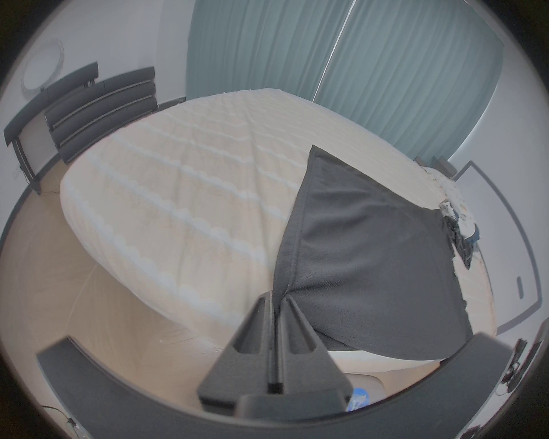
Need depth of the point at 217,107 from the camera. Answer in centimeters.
42.0 centimeters.
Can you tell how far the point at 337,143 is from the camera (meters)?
0.477 meters.
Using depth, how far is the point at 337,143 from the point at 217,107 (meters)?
0.444 meters.
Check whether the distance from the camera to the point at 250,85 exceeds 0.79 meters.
Yes.
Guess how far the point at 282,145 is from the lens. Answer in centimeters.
34.5 centimeters.
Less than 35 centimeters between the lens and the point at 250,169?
Yes.
